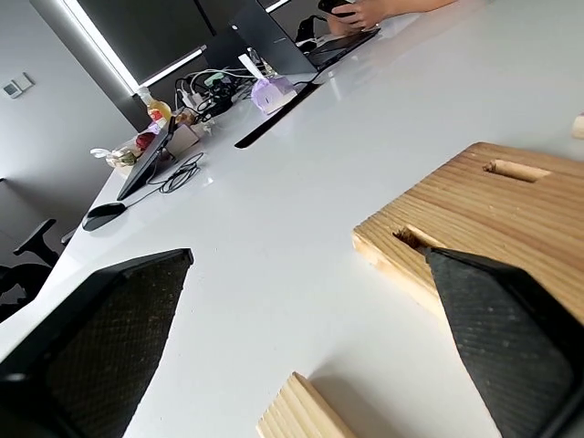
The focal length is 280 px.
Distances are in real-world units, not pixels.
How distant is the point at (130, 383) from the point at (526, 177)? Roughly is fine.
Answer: 24 centimeters
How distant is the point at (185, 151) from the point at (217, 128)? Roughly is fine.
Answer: 13 centimeters
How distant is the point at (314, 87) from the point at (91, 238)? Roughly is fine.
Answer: 66 centimeters
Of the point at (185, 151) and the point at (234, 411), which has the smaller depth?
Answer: the point at (234, 411)
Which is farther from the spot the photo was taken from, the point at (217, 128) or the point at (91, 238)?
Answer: the point at (217, 128)
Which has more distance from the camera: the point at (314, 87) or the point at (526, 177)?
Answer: the point at (314, 87)
